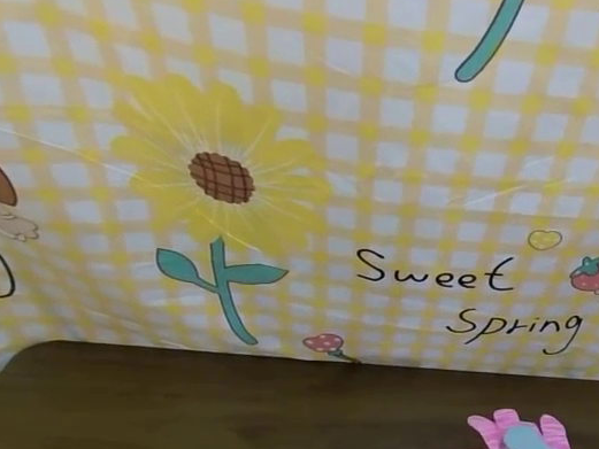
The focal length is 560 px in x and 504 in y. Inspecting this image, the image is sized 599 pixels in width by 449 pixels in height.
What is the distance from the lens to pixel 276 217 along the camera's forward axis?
53.2cm

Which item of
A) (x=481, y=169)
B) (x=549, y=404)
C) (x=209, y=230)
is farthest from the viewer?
(x=549, y=404)

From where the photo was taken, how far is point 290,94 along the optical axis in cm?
43.4

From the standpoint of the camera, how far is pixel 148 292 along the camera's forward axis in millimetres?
636

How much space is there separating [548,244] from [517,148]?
12.4 centimetres

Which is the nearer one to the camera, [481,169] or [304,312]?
[481,169]

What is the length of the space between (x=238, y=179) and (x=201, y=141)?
0.044 m

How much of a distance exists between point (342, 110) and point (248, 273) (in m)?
0.249

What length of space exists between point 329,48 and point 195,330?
1.327ft

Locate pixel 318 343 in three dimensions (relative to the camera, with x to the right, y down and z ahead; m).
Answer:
(0.021, 0.157, 0.674)

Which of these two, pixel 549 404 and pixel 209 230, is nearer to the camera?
pixel 209 230

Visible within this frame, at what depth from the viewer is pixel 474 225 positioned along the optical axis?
48.7 centimetres

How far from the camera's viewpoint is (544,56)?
37.4 centimetres

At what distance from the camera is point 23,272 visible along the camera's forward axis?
2.279ft

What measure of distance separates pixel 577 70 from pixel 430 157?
13.0 cm

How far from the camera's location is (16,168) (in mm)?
545

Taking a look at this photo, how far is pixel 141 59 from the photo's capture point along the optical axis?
466mm

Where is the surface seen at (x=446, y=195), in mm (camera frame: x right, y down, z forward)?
(122, -29, 467)

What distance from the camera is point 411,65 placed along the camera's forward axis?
39.5cm

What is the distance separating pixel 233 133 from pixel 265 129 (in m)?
0.031

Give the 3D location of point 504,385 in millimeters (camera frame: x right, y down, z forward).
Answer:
(266, 235, 689)

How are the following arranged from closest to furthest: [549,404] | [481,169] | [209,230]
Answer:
[481,169]
[209,230]
[549,404]
